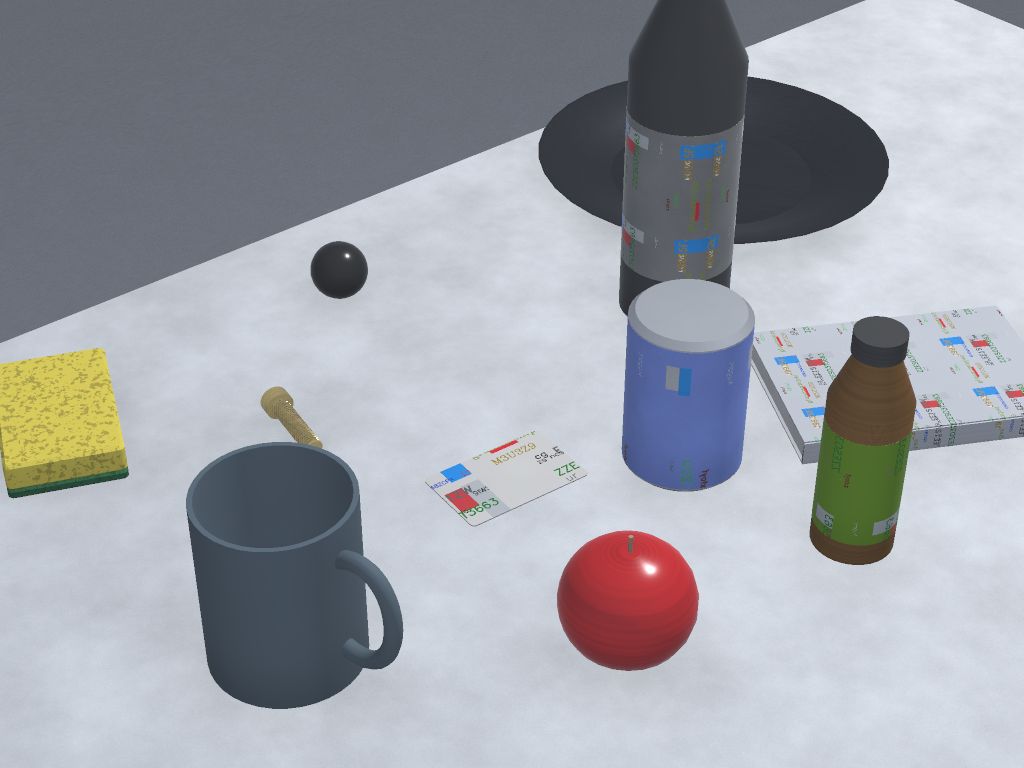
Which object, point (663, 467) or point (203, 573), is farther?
point (663, 467)

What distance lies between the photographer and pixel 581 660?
38.90 inches

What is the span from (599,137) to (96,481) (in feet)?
1.729

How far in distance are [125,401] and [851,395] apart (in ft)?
1.544

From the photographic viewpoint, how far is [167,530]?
3.525ft

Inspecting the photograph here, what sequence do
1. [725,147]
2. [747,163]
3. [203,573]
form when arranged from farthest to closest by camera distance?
[747,163] → [725,147] → [203,573]

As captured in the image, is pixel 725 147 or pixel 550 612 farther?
pixel 725 147

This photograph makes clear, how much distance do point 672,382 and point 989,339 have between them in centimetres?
27.0

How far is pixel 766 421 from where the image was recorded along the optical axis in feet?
3.804

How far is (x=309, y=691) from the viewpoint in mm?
956

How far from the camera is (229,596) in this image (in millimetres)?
919

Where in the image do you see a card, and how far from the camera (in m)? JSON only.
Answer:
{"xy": [505, 478], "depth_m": 1.112}

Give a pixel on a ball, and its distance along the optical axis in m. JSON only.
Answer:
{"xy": [339, 270], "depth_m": 1.246}

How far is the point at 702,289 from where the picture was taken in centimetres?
108.2

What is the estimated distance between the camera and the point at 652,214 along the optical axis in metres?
1.192

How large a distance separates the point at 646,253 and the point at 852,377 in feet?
0.833

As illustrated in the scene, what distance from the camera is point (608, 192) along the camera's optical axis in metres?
1.377

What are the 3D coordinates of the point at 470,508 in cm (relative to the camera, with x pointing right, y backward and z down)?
(-2.5, -108.9, 7.4)

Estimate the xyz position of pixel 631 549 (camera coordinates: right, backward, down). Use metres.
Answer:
(0.062, -0.953, 0.086)
